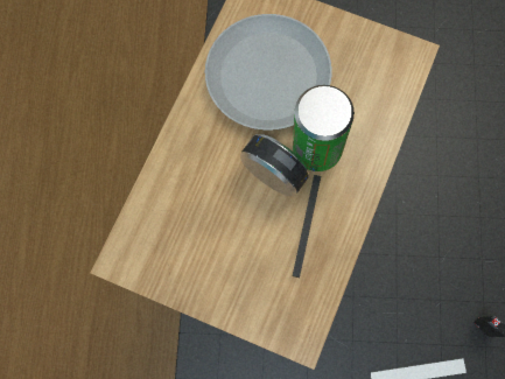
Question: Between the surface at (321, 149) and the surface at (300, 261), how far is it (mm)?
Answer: 144 millimeters.

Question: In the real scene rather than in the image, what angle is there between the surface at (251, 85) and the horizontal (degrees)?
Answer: 0°.

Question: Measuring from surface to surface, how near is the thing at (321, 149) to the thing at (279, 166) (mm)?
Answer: 12 millimeters.

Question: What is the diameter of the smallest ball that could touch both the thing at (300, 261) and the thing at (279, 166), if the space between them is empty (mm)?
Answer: 16 millimeters.

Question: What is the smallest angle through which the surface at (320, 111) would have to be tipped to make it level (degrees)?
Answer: 0°.

